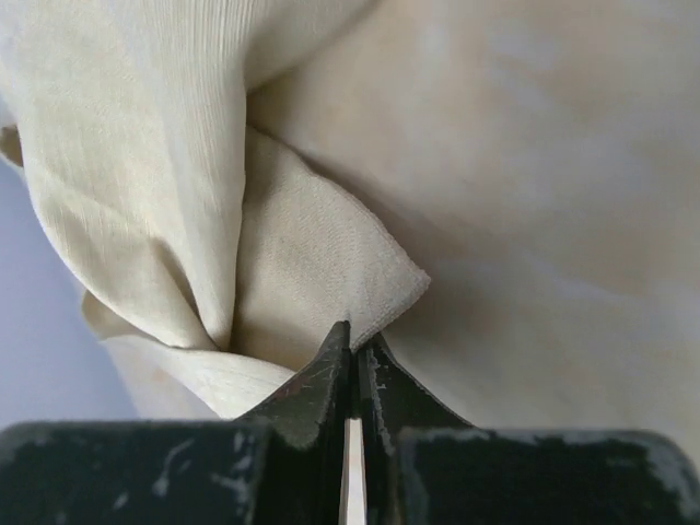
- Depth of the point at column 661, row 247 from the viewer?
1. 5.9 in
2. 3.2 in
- 2. 3.2 in
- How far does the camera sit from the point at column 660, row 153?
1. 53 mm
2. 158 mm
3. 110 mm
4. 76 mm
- 4. 76 mm
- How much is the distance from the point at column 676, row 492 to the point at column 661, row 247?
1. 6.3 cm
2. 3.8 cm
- 1. 6.3 cm
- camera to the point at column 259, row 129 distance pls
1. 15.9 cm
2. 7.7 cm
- 1. 15.9 cm
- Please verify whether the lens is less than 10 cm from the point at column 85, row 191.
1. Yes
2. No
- 2. No
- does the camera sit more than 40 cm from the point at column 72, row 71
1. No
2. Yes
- 1. No
